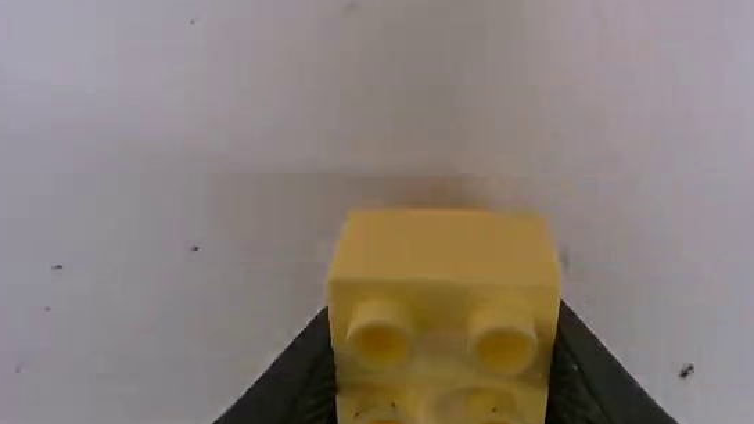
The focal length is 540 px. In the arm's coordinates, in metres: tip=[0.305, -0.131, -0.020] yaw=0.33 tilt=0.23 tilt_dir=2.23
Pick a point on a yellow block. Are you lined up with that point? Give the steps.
Yellow block: at (442, 268)
Where the gripper would land: (442, 330)
Gap right in the image ≈ 0.001 m
Gap up in the image ≈ 0.019 m
Image right, in the arm's axes = (cos(yaw), sin(yaw)) = (cos(0.33), sin(0.33)) = (0.946, 0.324)
Image up, in the arm's axes = (-sin(yaw), cos(yaw)) = (-0.324, 0.946)
Move = gap right × image right + gap up × image up = 0.001 × (0.946, 0.324) + 0.019 × (-0.324, 0.946) = (-0.005, 0.018) m
New position = tip + move = (0.305, -0.131) + (-0.005, 0.018) = (0.300, -0.113) m
Distance to move = √((-0.005)² + 0.018²) = 0.019 m
Lined up (within 0.02 m)? 0.019 < 0.02, so yes
